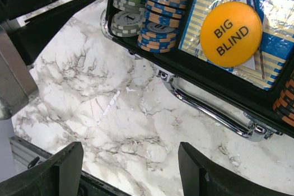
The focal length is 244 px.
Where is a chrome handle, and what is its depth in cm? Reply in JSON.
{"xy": [215, 112], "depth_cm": 24.7}
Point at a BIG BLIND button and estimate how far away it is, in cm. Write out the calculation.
Position in the image: (230, 33)
Edges: (225, 66), (236, 1)
Apparent span = sqrt((236 - 225)**2 + (66 - 1)**2) = 66 px
True span ~ 4.8 cm
Distance = focal length * true span / apparent span = 244 * 4.8 / 66 = 17.7 cm
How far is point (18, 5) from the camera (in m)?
0.163
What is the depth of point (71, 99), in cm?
44.1
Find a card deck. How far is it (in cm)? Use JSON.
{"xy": [288, 14], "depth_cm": 16.7}
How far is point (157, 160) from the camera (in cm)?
33.4
